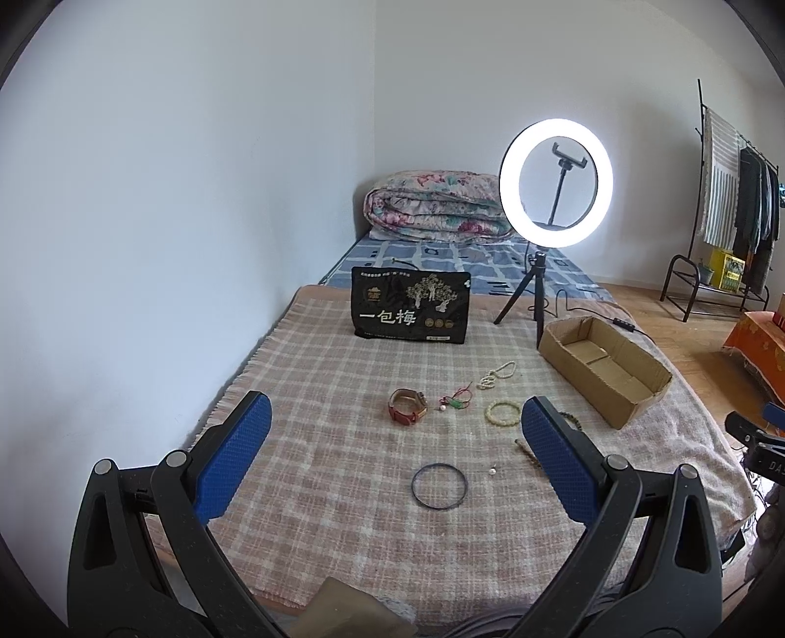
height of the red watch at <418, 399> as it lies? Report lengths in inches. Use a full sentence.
In this pose, the height of the red watch at <418, 399> is 0.7 in.

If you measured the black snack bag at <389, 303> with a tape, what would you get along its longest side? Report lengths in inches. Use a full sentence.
The estimate for the length of the black snack bag at <389, 303> is 9.3 in.

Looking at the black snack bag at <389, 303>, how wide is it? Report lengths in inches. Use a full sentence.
Edge to edge, the black snack bag at <389, 303> spans 5.7 in.

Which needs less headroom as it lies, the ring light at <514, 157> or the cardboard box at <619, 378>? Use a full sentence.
Of the ring light at <514, 157> and the cardboard box at <619, 378>, the cardboard box is less tall.

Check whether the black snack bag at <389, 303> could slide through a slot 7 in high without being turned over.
Yes.

